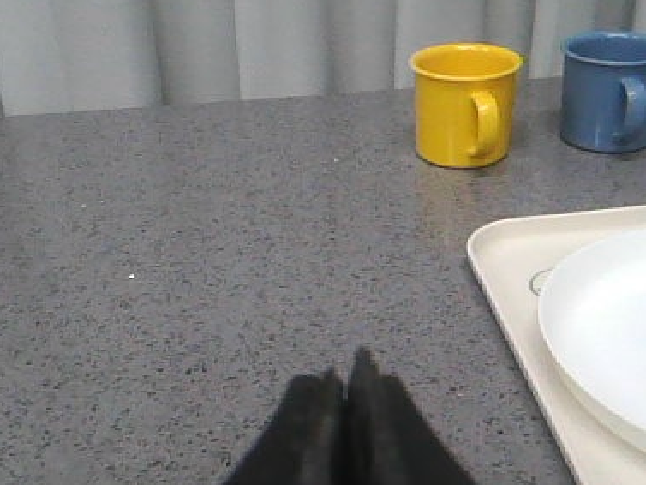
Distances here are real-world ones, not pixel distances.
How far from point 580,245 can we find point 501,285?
0.214ft

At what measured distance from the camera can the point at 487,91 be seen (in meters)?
0.559

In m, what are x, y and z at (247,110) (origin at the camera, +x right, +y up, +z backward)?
(-0.065, 0.114, -0.726)

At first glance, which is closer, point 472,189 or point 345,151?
point 472,189

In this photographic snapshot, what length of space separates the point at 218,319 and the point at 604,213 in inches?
9.30

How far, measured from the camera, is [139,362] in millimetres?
411

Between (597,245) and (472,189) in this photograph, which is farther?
(472,189)

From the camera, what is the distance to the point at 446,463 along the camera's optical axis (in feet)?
0.294

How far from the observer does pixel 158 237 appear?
0.524m

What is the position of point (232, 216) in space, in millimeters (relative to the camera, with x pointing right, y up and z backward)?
(-59, 17, -545)

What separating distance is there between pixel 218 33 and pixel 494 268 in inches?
14.93

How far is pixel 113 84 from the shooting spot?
73.0 cm

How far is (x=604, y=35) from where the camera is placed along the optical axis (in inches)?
24.87

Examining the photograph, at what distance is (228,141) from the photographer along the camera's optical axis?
0.663 meters

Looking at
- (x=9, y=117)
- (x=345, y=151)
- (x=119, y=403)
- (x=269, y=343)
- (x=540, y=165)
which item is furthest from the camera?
(x=9, y=117)

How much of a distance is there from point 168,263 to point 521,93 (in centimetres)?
38.1

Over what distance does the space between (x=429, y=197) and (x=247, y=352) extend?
0.652ft

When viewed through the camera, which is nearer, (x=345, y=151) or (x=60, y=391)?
(x=60, y=391)

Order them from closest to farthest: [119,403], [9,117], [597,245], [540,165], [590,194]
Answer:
1. [119,403]
2. [597,245]
3. [590,194]
4. [540,165]
5. [9,117]

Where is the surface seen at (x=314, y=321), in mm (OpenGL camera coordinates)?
(-4, -41, -434)

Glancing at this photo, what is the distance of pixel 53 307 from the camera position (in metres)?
0.458

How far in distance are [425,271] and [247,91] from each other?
13.25 inches

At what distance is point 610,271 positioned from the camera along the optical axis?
0.448 m
